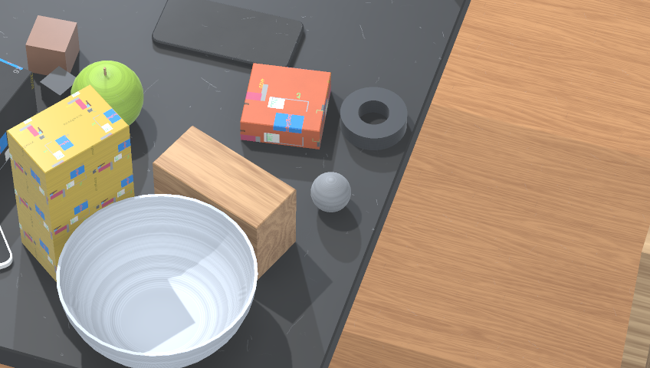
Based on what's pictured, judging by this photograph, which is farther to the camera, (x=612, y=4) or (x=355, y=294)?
(x=612, y=4)

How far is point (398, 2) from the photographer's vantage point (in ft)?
8.801

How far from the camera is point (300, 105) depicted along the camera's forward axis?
8.379 ft

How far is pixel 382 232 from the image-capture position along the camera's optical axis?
3.484 meters

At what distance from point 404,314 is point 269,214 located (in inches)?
40.28

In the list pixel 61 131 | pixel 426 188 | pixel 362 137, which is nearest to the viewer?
pixel 61 131

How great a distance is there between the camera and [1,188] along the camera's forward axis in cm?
252.0

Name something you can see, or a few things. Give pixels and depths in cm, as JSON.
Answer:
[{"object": "block", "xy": [231, 192], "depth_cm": 241.5}, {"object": "bowl", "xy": [157, 280], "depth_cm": 244.4}]

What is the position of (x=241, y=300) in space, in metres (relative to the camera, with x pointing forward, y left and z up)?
(2.393, 0.079, -0.111)

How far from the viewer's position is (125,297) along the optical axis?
2433 millimetres

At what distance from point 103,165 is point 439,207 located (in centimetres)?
120.6

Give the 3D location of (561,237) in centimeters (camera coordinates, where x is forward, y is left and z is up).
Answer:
(348.3, -32.6, -7.3)

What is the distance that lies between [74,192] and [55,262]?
3.62 inches

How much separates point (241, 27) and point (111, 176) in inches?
12.82

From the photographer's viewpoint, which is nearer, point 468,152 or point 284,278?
point 284,278

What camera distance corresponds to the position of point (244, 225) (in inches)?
94.47

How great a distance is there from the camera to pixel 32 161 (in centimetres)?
232.4

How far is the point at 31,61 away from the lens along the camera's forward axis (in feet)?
8.537
